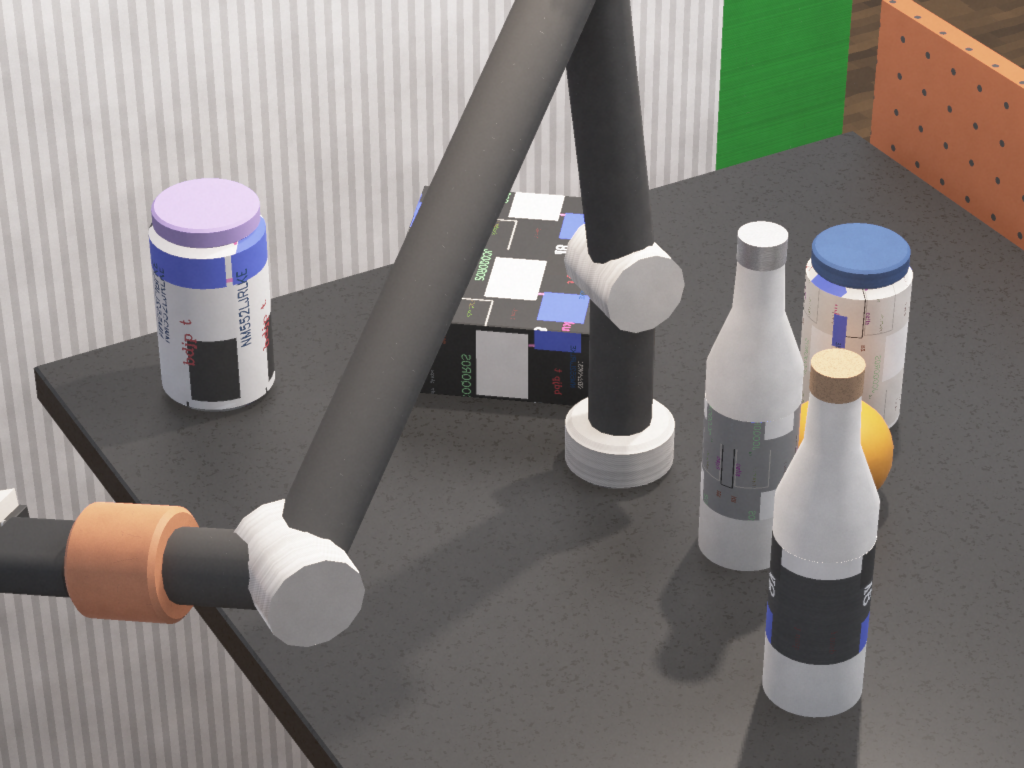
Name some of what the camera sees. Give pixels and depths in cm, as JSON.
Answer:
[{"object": "jar", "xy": [860, 307], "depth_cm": 172.2}]

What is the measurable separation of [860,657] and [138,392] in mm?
576

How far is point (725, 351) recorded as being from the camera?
62.79 inches

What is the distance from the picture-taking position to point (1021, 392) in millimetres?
1837

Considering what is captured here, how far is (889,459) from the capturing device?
1.700m

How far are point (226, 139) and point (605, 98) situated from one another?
0.602 metres

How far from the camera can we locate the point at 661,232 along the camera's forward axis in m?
2.023

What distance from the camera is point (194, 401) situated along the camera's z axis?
1808 millimetres

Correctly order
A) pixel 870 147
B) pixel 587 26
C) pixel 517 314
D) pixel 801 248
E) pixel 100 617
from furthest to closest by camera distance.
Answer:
pixel 870 147
pixel 801 248
pixel 517 314
pixel 587 26
pixel 100 617

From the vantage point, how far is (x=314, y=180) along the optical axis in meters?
2.176

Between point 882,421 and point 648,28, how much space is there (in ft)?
2.212

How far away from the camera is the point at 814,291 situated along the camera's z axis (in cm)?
173.7

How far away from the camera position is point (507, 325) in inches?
70.72

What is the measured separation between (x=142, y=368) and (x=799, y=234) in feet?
1.708

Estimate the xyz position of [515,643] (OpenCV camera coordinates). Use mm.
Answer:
(2, 160, 1607)

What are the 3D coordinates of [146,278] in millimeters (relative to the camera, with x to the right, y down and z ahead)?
(-299, -86, 2140)

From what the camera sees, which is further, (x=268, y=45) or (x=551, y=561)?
(x=268, y=45)

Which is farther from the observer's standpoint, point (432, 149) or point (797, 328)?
point (432, 149)
